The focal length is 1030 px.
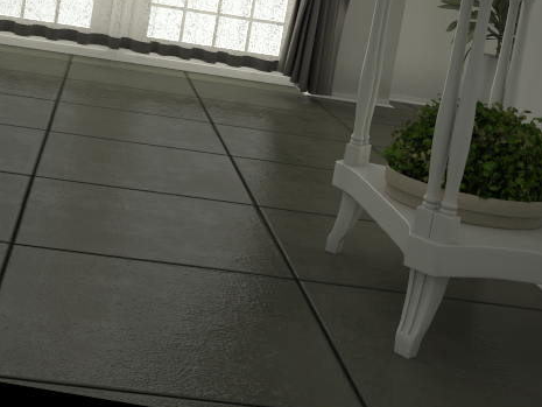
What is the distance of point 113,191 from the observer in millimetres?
2616

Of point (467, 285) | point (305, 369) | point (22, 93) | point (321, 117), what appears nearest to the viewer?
point (305, 369)

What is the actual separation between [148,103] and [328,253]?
1854mm

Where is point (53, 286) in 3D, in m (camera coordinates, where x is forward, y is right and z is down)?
(1.88, -0.39, 0.15)

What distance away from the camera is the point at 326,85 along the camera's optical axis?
498 centimetres

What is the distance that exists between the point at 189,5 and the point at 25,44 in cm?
91

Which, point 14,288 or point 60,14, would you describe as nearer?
point 14,288

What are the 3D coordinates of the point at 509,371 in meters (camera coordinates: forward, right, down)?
(1.89, 0.41, 0.29)

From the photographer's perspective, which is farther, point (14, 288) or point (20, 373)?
point (14, 288)

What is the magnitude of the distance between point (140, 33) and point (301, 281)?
2959 millimetres

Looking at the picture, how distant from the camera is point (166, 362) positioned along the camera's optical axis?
1652mm

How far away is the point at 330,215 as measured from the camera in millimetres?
2782

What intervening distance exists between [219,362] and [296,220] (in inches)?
39.3

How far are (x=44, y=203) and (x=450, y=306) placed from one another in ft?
3.07

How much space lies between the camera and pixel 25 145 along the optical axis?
2960 millimetres

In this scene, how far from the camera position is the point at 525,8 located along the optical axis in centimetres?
234

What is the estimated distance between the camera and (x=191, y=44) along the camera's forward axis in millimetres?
4935

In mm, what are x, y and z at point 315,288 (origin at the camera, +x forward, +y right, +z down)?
(2148, 88, 169)

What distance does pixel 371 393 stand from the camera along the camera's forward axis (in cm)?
168

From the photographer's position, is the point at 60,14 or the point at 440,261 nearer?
the point at 440,261

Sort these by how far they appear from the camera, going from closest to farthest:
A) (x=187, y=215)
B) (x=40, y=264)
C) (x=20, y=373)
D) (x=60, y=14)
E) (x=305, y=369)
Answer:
(x=20, y=373), (x=305, y=369), (x=40, y=264), (x=187, y=215), (x=60, y=14)

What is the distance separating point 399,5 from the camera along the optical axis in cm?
515

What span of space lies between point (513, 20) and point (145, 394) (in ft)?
4.32
